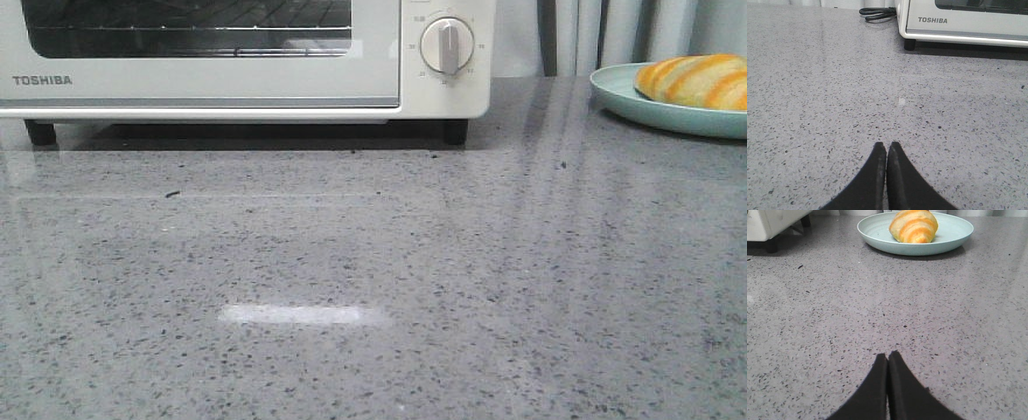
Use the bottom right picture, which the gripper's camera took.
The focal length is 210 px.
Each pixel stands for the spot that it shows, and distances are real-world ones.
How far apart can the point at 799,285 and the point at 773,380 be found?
14.1 centimetres

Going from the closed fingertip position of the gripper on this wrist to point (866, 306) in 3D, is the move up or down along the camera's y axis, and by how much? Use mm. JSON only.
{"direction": "up", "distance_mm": 36}

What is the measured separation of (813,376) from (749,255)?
11.21 inches

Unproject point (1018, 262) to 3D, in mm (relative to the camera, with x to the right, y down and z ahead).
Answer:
(191, -72, 322)

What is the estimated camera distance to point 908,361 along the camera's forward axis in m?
0.172

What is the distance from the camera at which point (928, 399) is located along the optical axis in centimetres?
7.1

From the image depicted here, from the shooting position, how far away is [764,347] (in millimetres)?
185

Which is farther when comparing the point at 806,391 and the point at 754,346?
the point at 754,346

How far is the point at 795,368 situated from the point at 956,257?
275 mm

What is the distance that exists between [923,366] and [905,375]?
0.084 metres

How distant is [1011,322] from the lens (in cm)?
21.0

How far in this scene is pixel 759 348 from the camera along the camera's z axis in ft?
0.603

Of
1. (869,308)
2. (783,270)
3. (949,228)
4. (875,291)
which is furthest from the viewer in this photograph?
(949,228)

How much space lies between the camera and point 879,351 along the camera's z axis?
0.181 metres

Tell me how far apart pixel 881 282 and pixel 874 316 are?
7.3 cm

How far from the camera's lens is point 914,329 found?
20.2cm

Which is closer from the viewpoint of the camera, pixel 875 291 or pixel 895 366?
pixel 895 366

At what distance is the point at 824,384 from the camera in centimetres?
15.6

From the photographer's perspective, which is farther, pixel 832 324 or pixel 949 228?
pixel 949 228

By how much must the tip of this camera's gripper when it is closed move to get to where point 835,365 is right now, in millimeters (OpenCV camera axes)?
(-43, 11, 52)

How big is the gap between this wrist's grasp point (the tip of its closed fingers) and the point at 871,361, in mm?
58

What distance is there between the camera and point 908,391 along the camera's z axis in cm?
7.6

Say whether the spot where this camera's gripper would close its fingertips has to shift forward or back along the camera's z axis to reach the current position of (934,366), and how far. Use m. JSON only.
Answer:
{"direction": "forward", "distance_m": 0.051}

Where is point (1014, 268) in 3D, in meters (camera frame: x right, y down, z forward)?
(0.177, -0.060, 0.306)

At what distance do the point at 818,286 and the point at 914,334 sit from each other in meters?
0.142

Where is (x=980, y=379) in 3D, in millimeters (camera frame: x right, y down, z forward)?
(67, 51, 159)

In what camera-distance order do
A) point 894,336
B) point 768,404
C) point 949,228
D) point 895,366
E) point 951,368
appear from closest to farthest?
point 895,366 → point 768,404 → point 951,368 → point 894,336 → point 949,228
